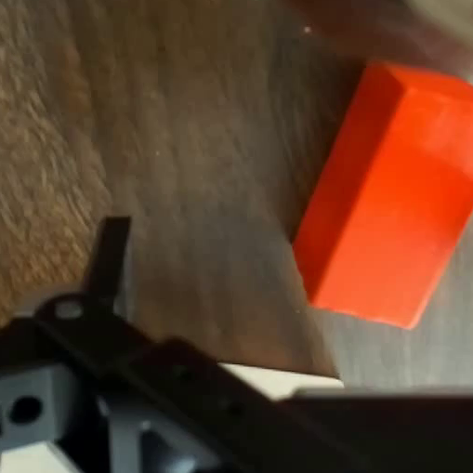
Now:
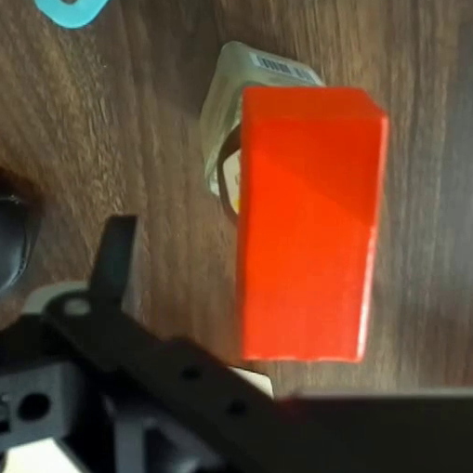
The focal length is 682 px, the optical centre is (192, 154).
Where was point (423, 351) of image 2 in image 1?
out of view
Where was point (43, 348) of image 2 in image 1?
on the gripper
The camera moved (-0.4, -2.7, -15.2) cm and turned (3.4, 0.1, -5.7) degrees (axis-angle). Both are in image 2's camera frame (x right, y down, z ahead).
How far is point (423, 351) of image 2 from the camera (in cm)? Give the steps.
Same point in image 1: out of view, so can't triangulate
Estimated depth: about 36.7 cm
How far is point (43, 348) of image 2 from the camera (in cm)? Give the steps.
Same point in image 1: it moves with the camera, so can't triangulate
Estimated depth: about 11.3 cm
